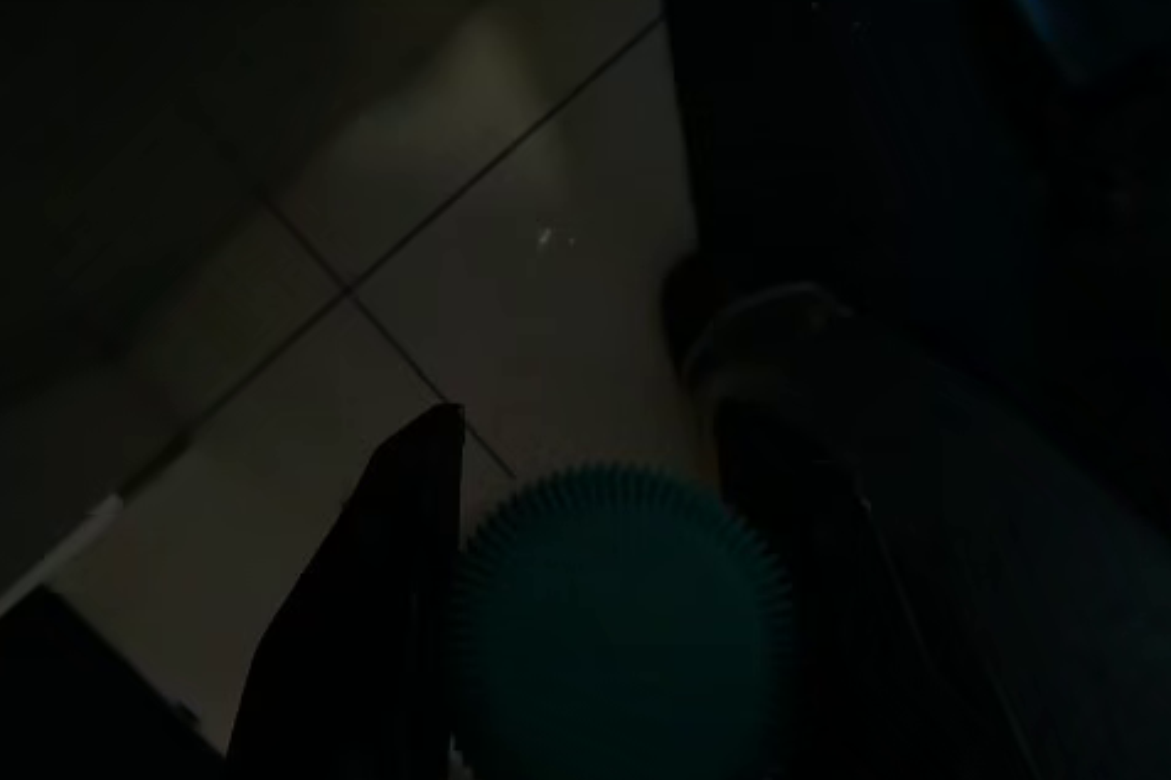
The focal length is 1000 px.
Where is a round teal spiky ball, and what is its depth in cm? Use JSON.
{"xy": [621, 643], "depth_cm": 7.7}
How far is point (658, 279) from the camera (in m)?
0.623
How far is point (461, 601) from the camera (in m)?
0.076
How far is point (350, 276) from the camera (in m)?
0.633
